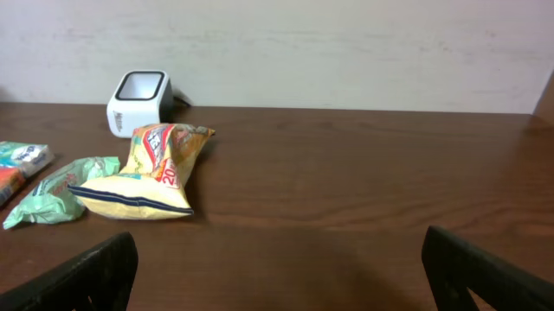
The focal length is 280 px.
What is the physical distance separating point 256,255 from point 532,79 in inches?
26.53

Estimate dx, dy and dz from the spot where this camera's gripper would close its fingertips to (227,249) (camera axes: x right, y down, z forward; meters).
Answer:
(-0.049, 0.065, 0.198)

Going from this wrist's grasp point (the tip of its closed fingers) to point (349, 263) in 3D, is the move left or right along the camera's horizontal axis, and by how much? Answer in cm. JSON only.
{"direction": "right", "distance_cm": 7.5}

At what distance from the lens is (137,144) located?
37.1cm

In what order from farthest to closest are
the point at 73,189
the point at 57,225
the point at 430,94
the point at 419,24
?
the point at 430,94 > the point at 419,24 > the point at 57,225 > the point at 73,189

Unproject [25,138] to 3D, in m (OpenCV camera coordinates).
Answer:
(-0.433, -0.027, 0.484)

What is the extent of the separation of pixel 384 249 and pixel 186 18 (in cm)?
51.0

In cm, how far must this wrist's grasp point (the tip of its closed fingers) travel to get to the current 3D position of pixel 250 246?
21.2

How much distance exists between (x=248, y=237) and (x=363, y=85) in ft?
1.40

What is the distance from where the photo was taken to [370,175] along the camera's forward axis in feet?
1.33

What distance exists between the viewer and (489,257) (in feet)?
0.23

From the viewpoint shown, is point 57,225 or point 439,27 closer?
point 57,225

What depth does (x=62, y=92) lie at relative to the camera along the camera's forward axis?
61.0 cm

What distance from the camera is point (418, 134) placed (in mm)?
521

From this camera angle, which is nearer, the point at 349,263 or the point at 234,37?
the point at 349,263

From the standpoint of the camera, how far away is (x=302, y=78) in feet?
1.92

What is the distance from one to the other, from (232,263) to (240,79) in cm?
40.8

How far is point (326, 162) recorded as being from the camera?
43.3 centimetres

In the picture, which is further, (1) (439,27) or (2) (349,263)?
(1) (439,27)

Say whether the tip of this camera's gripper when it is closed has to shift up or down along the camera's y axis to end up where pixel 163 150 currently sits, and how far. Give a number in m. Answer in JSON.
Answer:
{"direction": "up", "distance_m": 0.039}

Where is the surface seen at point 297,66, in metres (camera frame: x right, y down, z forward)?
(0.046, -0.179, 0.570)

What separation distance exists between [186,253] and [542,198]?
454 mm

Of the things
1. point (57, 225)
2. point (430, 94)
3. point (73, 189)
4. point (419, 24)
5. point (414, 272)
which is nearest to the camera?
point (414, 272)

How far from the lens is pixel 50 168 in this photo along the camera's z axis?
41.1cm

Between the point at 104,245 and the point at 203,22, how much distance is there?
534mm

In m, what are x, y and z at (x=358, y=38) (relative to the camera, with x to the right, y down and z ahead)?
(0.163, -0.224, 0.540)

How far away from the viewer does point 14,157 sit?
38.0 centimetres
